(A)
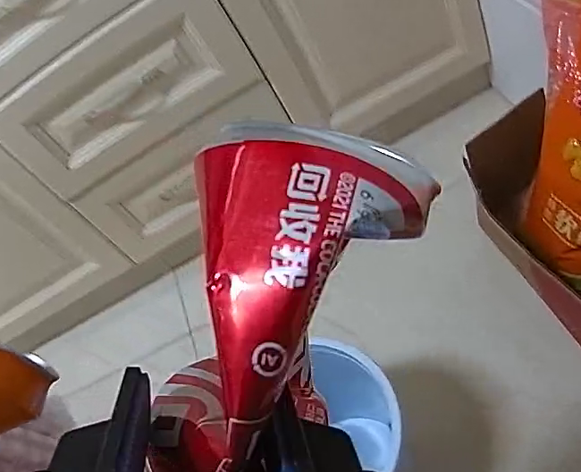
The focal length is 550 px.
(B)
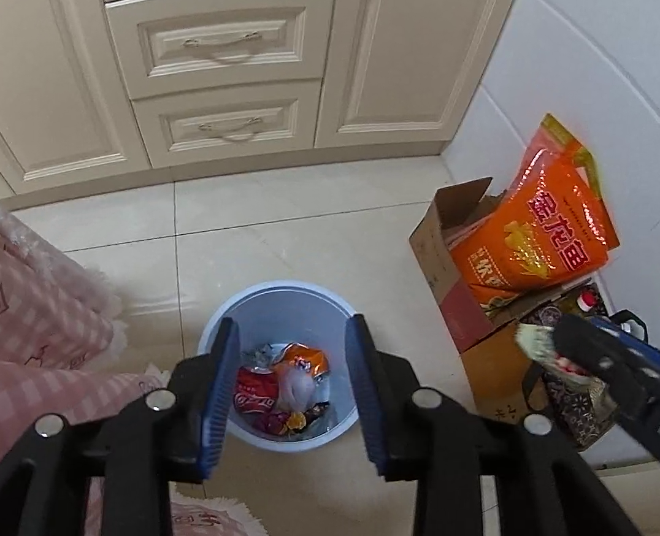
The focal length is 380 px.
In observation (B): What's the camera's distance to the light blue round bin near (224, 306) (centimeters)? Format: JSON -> {"answer_cm": 52.3}
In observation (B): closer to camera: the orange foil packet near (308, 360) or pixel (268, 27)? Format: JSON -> {"answer": "pixel (268, 27)"}
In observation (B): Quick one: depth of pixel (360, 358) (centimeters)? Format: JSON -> {"answer_cm": 10.5}
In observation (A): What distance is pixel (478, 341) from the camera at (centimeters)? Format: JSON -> {"answer_cm": 82.6}
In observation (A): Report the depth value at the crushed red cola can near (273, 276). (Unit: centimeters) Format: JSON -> {"answer_cm": 9.1}
